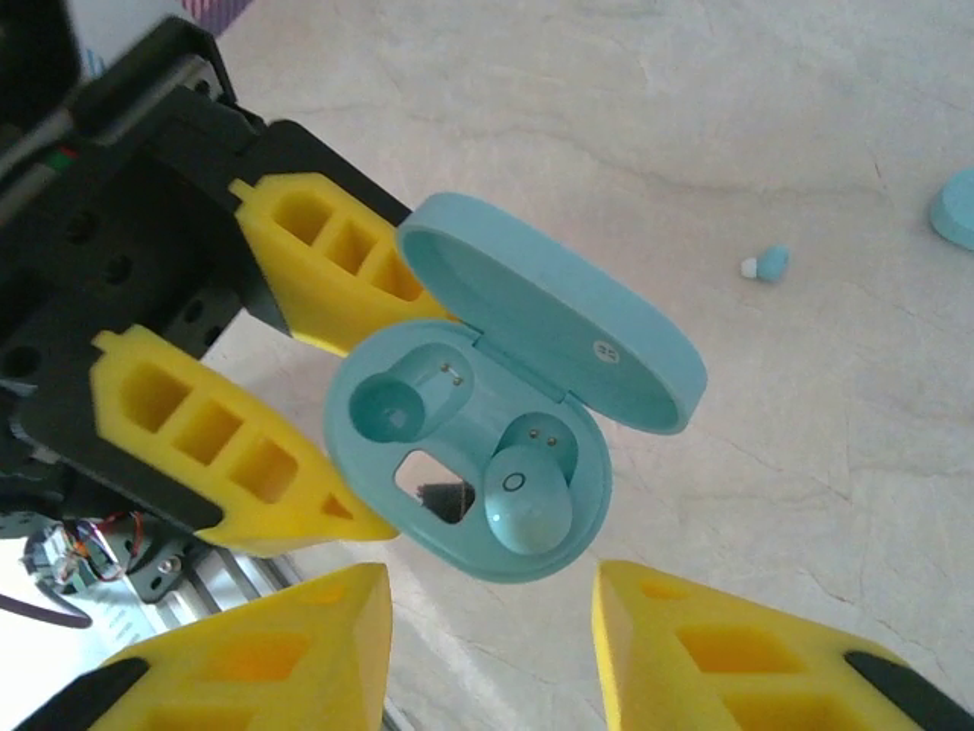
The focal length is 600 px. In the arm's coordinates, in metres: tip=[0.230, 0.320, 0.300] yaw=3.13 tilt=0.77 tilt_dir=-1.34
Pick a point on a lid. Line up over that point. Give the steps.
Lid: pixel (566, 312)
Going straight down, the gripper lands at: (503, 587)
Error right in the picture: about 0.015 m
Error up in the picture: about 0.043 m
Picture right, in the arm's axes = (cos(yaw), sin(yaw)) = (cos(3.13), sin(3.13)) = (-1.000, 0.012)
Picture up, in the arm's axes = (-sin(yaw), cos(yaw)) = (-0.012, -1.000)
Move = error right * picture right + error up * picture up = 0.015 * (-1.000, 0.012) + 0.043 * (-0.012, -1.000) = (-0.016, -0.043) m
Target = tip + move = (0.230, 0.320) + (-0.016, -0.043) = (0.214, 0.277) m
Length of the move = sqrt((-0.016)^2 + (-0.043)^2) = 0.046 m
Lined up to begin with (within 0.02 m)? 0.046 >= 0.02, so no
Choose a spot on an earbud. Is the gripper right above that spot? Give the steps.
Earbud: pixel (525, 491)
Going straight down, the gripper lands at: (503, 587)
Error right in the picture: about 0.006 m
Error up in the picture: about 0.016 m
Picture right, in the arm's axes = (cos(yaw), sin(yaw)) = (cos(3.13), sin(3.13)) = (-1.000, 0.012)
Picture up, in the arm's axes = (-sin(yaw), cos(yaw)) = (-0.012, -1.000)
Move = error right * picture right + error up * picture up = 0.006 * (-1.000, 0.012) + 0.016 * (-0.012, -1.000) = (-0.006, -0.016) m
Target = tip + move = (0.230, 0.320) + (-0.006, -0.016) = (0.224, 0.304) m
Length of the move = sqrt((-0.006)^2 + (-0.016)^2) = 0.017 m
Lined up (within 0.02 m)? 0.017 < 0.02, so yes
